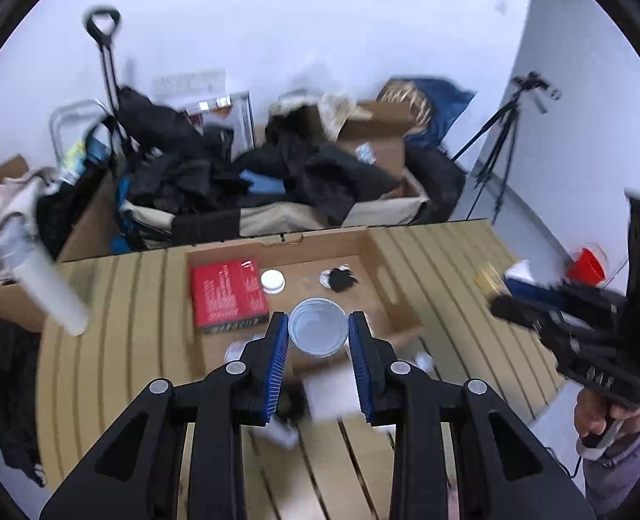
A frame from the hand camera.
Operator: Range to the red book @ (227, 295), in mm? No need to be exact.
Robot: 353 millimeters
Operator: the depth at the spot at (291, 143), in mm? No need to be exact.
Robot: 682 millimeters
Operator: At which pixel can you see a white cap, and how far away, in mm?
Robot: (273, 280), 404 millimeters
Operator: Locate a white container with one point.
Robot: (332, 391)
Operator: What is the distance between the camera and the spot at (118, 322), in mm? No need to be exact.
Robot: 320 millimeters
